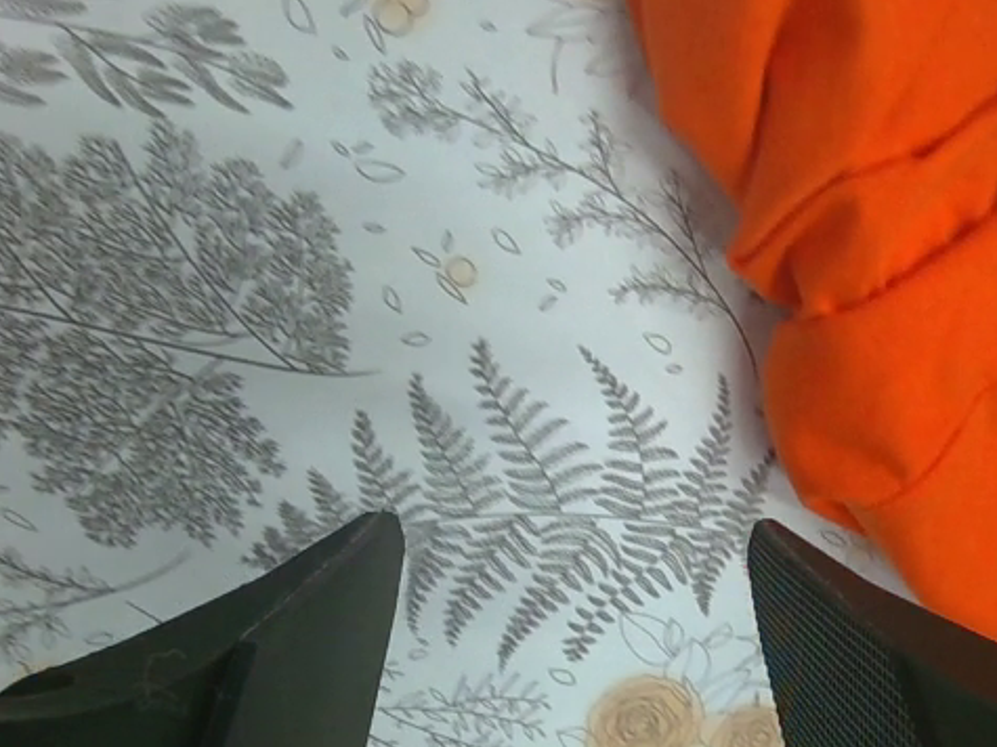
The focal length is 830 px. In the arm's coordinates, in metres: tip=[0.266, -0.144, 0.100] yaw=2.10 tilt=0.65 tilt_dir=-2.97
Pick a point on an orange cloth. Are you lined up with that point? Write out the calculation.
Orange cloth: at (981, 137)
Spot straight below the gripper: (491, 420)
Error right in the picture: about 0.104 m
Error up in the picture: about 0.073 m
Picture right, in the arm's axes = (cos(yaw), sin(yaw)) = (cos(2.10), sin(2.10)) = (-0.505, 0.863)
Picture up, in the arm's axes = (-sin(yaw), cos(yaw)) = (-0.863, -0.505)
Move = error right * picture right + error up * picture up = 0.104 * (-0.505, 0.863) + 0.073 * (-0.863, -0.505) = (-0.116, 0.053) m
Target = tip + move = (0.266, -0.144) + (-0.116, 0.053) = (0.150, -0.091) m
Length of the move = sqrt((-0.116)^2 + 0.053^2) = 0.128 m
Lined up (within 0.02 m)? 0.128 >= 0.02, so no
